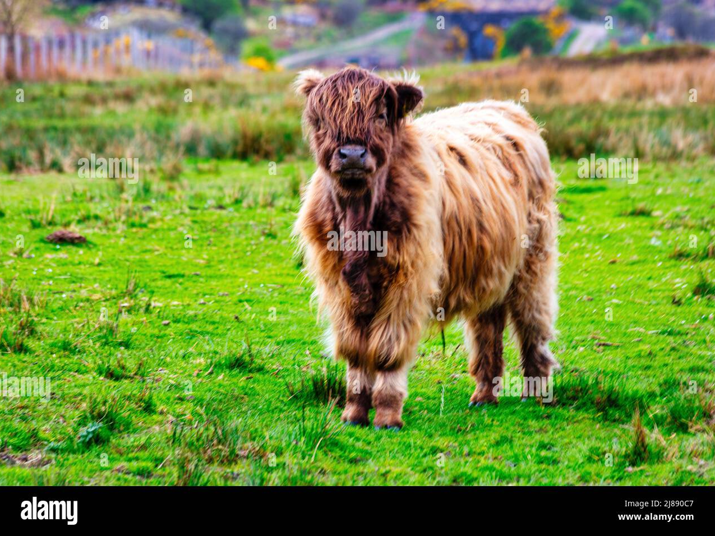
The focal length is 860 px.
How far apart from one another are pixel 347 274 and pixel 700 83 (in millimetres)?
15945

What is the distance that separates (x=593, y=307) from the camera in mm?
7294

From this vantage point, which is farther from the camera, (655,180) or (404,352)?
(655,180)

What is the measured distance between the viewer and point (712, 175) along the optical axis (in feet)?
38.5

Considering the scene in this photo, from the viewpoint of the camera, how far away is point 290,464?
13.5 ft

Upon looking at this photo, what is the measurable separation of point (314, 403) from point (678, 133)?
10.2m

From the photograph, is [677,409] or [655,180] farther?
[655,180]

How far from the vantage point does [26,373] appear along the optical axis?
17.7 feet

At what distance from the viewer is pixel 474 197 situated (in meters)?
5.20

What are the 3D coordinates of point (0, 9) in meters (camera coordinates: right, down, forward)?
(-10.80, -7.84, 25.92)

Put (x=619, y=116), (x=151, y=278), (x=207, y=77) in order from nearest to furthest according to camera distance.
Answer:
(x=151, y=278), (x=619, y=116), (x=207, y=77)

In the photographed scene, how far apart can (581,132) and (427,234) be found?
31.4 ft

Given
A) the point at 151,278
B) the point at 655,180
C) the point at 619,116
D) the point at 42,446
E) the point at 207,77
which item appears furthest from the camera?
the point at 207,77

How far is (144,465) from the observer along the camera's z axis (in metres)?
4.15

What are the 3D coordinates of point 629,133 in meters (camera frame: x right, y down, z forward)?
(4.35, -2.16, 13.68)

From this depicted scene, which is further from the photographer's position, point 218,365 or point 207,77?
point 207,77

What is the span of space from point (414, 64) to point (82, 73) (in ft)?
94.3

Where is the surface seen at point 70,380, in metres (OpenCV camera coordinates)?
(-1.78, 0.70, 5.32)

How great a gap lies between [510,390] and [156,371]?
2340mm

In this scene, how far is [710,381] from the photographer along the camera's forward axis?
18.5 feet

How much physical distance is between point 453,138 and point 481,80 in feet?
52.3

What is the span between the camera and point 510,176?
5.52 metres

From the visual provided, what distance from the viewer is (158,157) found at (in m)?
13.0
